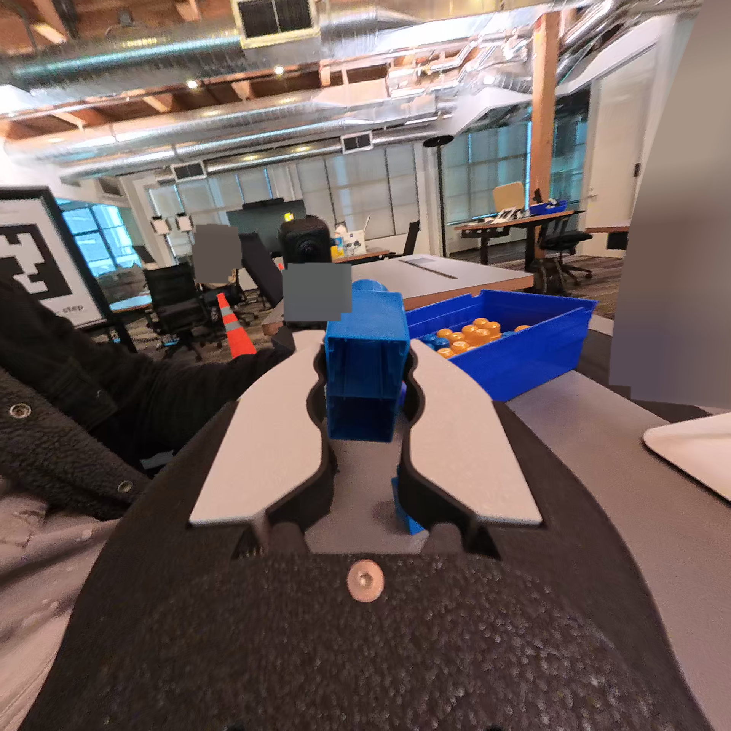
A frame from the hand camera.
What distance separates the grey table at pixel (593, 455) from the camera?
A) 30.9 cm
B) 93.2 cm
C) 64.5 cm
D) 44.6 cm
A)
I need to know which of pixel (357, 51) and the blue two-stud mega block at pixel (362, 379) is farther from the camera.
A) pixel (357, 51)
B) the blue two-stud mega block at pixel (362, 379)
A)
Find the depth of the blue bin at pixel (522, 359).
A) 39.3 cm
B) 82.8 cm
A)
